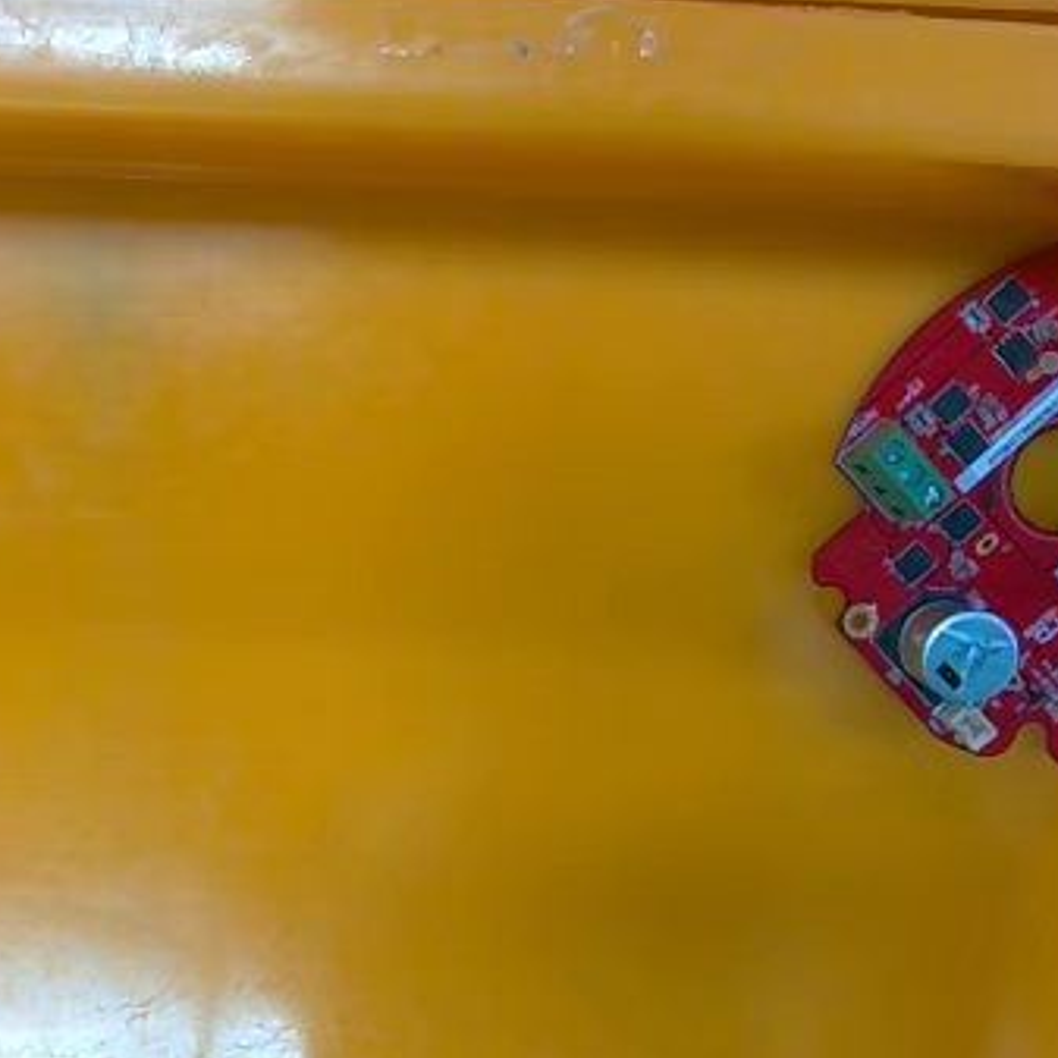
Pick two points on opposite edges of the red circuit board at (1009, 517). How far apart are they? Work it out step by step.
Physical size ≈ 8.3 cm
Opposite edges: (1009, 268), (1009, 745)
Size in the image = 745 - 268 = 477 px
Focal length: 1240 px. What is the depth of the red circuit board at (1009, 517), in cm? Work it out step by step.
Distance from the camera = focal length * physical size / size in the image = 1240 * 8.3 / 477 = 21.6 cm
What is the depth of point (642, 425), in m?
0.216
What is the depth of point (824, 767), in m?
0.241
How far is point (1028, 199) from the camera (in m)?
0.174
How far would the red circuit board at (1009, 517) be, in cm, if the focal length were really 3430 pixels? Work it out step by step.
Distance from the camera = focal length * physical size / size in the image = 3430 * 8.3 / 477 = 59.7 cm
